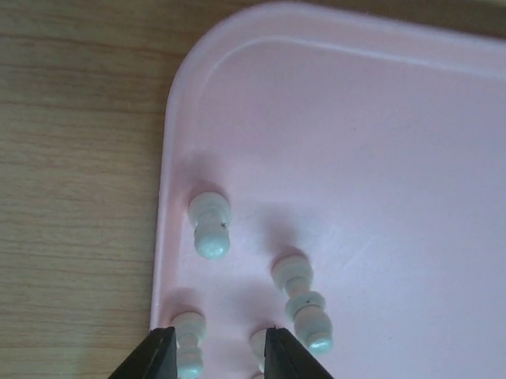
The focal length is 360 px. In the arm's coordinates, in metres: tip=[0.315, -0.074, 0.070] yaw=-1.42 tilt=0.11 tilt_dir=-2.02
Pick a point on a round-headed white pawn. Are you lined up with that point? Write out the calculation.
Round-headed white pawn: pixel (209, 209)
Where the gripper would land: (209, 240)
Offset right in the image ≈ 0.000 m
Offset up in the image ≈ 0.018 m
Image right, in the arm's axes = (cos(yaw), sin(yaw)) = (cos(-1.42), sin(-1.42)) = (0.150, -0.989)
Image up, in the arm's axes = (-sin(yaw), cos(yaw)) = (0.989, 0.150)
Move = offset right × image right + offset up × image up = 0.000 × (0.150, -0.989) + 0.018 × (0.989, 0.150) = (0.018, 0.003) m
Goal = tip + move = (0.315, -0.074) + (0.018, 0.003) = (0.333, -0.071) m
Distance to move = √(0.018² + 0.003²) = 0.018 m
Lined up (within 0.02 m)? 0.018 < 0.02, so yes
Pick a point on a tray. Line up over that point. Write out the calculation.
Tray: pixel (353, 134)
Where the gripper would land: (209, 240)
Offset right in the image ≈ 0.052 m
Offset up in the image ≈ 0.043 m
Image right, in the arm's axes = (cos(yaw), sin(yaw)) = (cos(-1.42), sin(-1.42)) = (0.150, -0.989)
Image up, in the arm's axes = (-sin(yaw), cos(yaw)) = (0.989, 0.150)
Move = offset right × image right + offset up × image up = 0.052 × (0.150, -0.989) + 0.043 × (0.989, 0.150) = (0.050, -0.045) m
Goal = tip + move = (0.315, -0.074) + (0.050, -0.045) = (0.365, -0.119) m
Distance to move = √(0.050² + (-0.045)²) = 0.067 m
Lined up before moving (within 0.02 m)? 0.067 ≥ 0.02, so no
